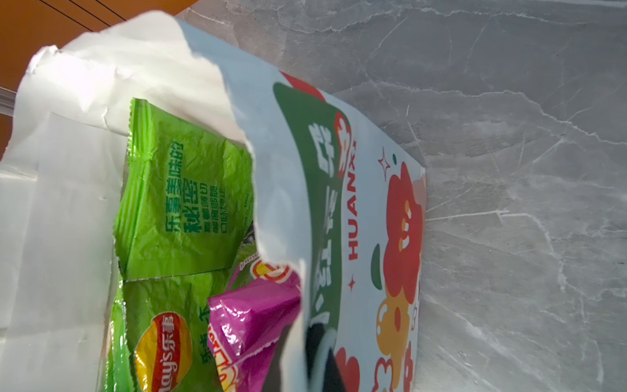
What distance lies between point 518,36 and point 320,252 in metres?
0.314

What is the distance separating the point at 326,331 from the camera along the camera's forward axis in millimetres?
91

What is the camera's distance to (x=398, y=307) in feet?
0.564

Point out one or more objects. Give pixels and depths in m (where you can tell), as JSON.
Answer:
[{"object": "purple packet", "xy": [250, 316]}, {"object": "green packet", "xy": [186, 188], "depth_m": 0.162}]

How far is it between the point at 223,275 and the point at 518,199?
25.4cm

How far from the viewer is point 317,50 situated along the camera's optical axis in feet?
1.223

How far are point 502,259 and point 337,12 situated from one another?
0.317 m

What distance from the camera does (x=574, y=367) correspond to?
247 mm

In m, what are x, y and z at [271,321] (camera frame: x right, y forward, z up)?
(-0.020, 0.141, -0.053)

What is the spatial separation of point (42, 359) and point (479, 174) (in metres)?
0.326

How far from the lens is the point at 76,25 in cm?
51.4

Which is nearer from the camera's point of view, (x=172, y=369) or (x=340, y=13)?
(x=172, y=369)

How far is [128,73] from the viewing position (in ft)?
0.454

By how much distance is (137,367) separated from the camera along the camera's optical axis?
0.136 m

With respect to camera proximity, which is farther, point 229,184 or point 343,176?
point 229,184

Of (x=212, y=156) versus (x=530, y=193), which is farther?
(x=530, y=193)

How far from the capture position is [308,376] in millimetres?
72

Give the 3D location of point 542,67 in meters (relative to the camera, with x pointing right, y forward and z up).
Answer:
(0.209, 0.273, 0.111)
